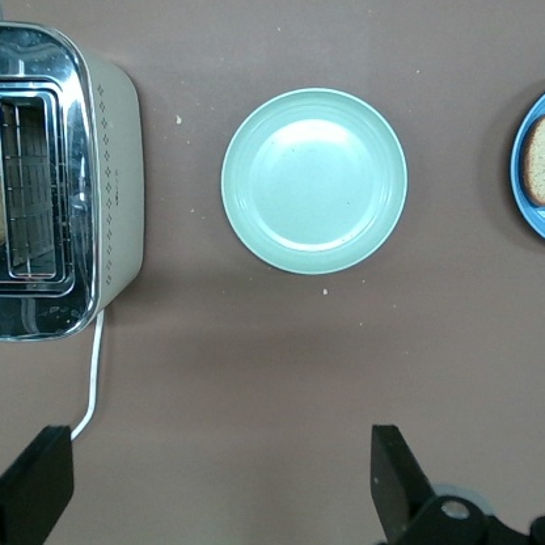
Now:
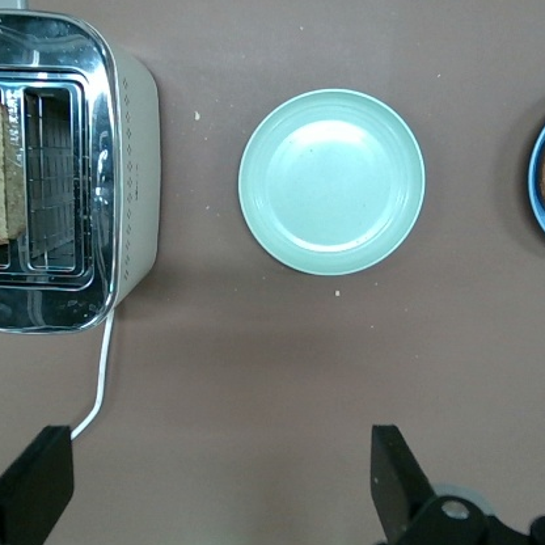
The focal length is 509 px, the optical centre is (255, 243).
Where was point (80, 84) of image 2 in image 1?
[54, 92]
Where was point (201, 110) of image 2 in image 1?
[182, 114]
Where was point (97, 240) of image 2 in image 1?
[77, 246]
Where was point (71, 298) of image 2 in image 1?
[53, 304]
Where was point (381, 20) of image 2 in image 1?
[359, 18]
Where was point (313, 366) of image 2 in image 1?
[304, 365]
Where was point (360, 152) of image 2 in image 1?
[342, 150]
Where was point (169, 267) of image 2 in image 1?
[156, 271]
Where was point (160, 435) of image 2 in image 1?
[154, 439]
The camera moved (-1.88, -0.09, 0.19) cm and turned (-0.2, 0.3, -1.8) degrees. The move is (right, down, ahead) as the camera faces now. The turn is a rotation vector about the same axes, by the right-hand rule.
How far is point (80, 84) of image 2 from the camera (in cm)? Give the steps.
In image 1: (54, 92)
Lens distortion: small
With the camera's turn undone = (54, 92) rotated by (0.2, -0.3, 1.8) degrees = (56, 83)
Disparity in x = 56 - 80 = -24 px
Pixels from centre = 56 - 255 = -199 px
Depth = (focal length × move right - pixels from centre × move ahead) / disparity = (509 × (-1.88) - (-199) × 0.19) / (-24) = (-956.92 - (-37.81)) / (-24) = -919.11 / (-24) = 38.3 cm
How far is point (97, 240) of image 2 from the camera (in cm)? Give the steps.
In image 1: (77, 246)
Lens distortion: small
With the camera's turn undone = (77, 246) rotated by (0.2, -0.3, 1.8) degrees = (74, 239)
Disparity in x = 74 - 97 = -23 px
Pixels from centre = 74 - 255 = -181 px
Depth = (focal length × move right - pixels from centre × move ahead) / disparity = (509 × (-1.88) - (-181) × 0.19) / (-23) = (-956.92 - (-34.39)) / (-23) = -922.53 / (-23) = 40.1 cm
